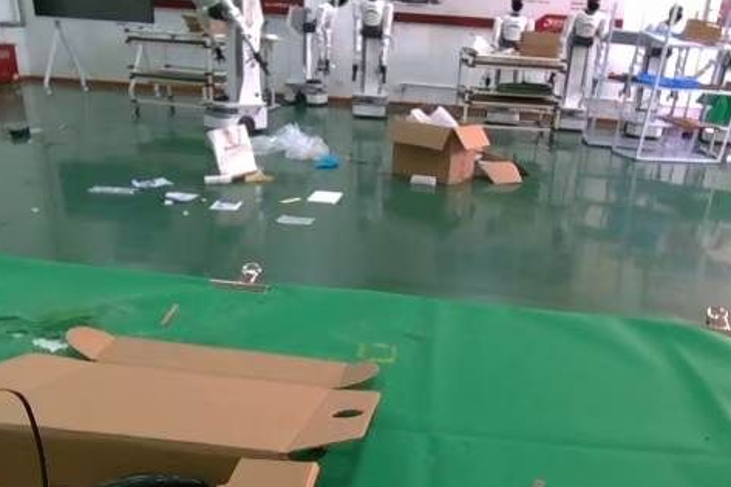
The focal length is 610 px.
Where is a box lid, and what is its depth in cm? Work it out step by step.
Position in the image: (101, 347)
Edge pixels: (67, 341), (369, 380)
Size in pixels = √((369 − 67)² + (380 − 341)²) = 305 px
True size ≈ 29.6 cm
Depth = focal length × true size ÷ size in pixels = 610 × 29.6 ÷ 305 = 59.2 cm
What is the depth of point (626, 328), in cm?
70.2
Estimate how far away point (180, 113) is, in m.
5.674
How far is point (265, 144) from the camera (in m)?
4.726
